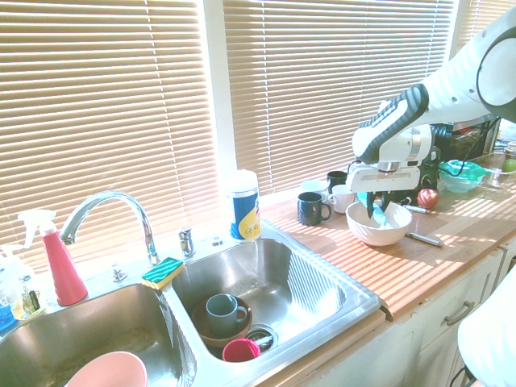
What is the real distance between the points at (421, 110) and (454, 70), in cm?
7.6
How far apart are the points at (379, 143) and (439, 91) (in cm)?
16.3
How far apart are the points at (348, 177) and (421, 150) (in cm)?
21.2
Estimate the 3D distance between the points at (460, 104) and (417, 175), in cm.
39.3
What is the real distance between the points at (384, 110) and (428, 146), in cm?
15.7
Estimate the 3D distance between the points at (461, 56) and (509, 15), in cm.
7.8
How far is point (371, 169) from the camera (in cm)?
85.5
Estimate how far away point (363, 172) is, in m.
0.86
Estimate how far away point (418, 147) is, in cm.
70.2
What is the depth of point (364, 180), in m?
0.87
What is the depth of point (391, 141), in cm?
69.4
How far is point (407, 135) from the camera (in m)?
0.70
